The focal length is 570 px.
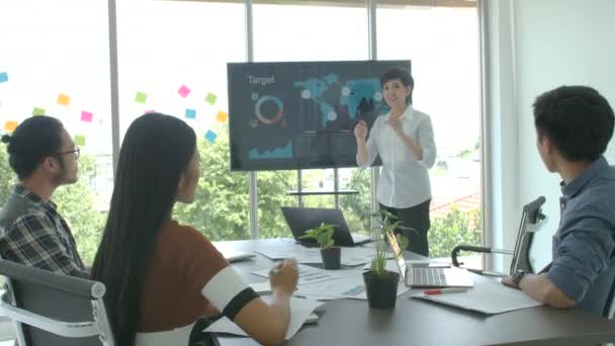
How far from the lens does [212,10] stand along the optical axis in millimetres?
4371

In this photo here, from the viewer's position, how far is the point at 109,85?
13.8ft

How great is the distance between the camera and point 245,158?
387cm

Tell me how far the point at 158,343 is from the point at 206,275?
0.71 ft

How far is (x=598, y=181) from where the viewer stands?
1618 millimetres

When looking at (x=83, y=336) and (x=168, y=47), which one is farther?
(x=168, y=47)

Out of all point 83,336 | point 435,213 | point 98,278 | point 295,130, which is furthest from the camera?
point 435,213

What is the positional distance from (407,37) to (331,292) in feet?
11.7

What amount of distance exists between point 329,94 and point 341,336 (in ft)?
9.27

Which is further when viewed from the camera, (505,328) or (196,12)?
(196,12)

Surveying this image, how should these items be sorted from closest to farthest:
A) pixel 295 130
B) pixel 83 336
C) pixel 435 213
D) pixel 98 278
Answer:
pixel 83 336, pixel 98 278, pixel 295 130, pixel 435 213

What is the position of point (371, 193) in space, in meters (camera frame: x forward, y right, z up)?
(4.81, 0.54, -0.18)

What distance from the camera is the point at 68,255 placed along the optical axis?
1789mm

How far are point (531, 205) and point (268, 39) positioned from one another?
285cm

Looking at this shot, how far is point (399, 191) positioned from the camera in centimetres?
360

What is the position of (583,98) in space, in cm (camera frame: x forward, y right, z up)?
(165, 80, 22)

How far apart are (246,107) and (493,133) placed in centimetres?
235

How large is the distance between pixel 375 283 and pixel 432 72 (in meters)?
3.72

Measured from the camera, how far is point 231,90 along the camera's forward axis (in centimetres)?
384

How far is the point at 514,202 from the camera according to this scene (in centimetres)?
492

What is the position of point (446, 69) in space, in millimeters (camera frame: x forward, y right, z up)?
(4980, 1219, 909)

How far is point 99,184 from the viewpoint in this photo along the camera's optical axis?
423 cm

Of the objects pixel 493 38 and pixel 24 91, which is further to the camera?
pixel 493 38
